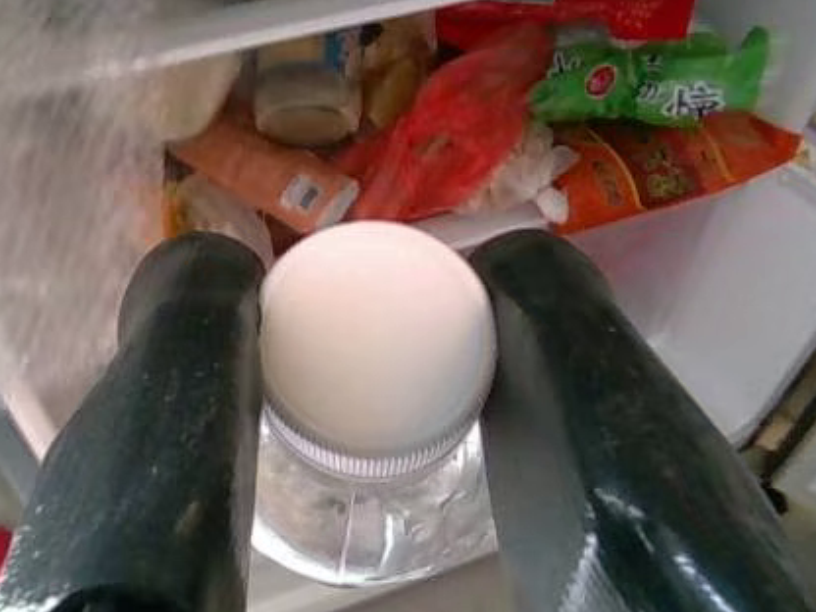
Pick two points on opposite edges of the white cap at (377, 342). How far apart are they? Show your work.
Real size ≈ 3.0 cm
Edge pixels: (377, 222), (377, 477)
Apparent size = 477 − 222 = 255 px
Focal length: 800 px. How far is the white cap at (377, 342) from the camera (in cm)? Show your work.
Distance from the camera = focal length × real size ÷ apparent size = 800 × 3.0 ÷ 255 = 9.4 cm
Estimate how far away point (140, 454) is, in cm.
6.0
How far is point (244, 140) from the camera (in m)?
0.549
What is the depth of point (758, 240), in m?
0.623
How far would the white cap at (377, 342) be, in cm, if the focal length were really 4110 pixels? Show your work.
Distance from the camera = focal length × real size ÷ apparent size = 4110 × 3.0 ÷ 255 = 48.4 cm
